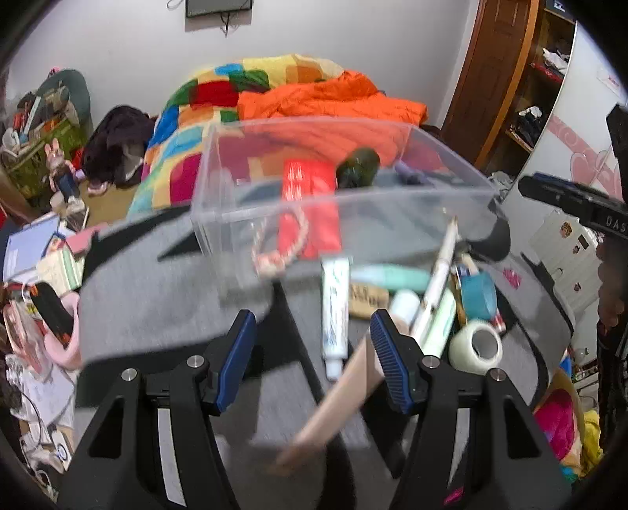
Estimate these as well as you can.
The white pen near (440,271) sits 16.0 centimetres from the camera.
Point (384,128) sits 26.8 centimetres from the camera.
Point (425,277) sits 18.3 centimetres from the camera.
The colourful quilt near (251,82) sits 64.7 centimetres from the camera.
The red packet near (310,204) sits 13.1 centimetres from the camera.
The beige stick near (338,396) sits 10.8 centimetres from the camera.
